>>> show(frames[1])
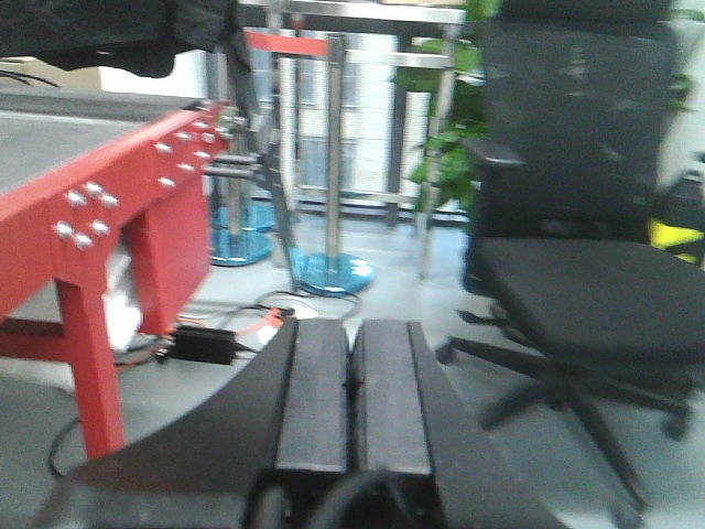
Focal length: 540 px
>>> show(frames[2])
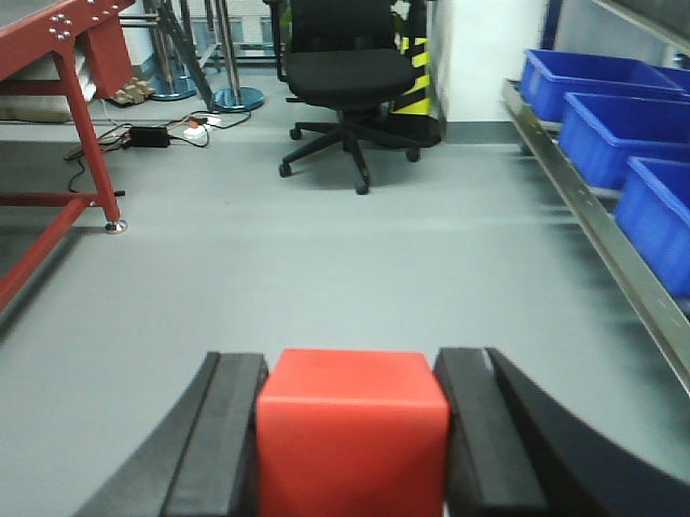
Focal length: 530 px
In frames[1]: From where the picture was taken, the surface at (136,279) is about 89.3 centimeters away.
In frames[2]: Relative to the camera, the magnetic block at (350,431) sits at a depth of 9.2 centimeters.
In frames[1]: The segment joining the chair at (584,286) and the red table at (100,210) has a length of 95.9 centimeters.
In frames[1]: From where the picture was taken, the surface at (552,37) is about 141.1 centimeters away.
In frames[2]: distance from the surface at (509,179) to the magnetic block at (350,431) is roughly 223.0 centimeters
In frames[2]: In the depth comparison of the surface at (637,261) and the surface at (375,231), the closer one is the surface at (637,261).
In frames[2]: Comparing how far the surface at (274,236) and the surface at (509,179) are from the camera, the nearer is the surface at (274,236).
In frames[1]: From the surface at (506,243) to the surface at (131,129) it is 91.9 centimeters.
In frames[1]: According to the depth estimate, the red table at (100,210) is 66.6 centimeters from the camera.
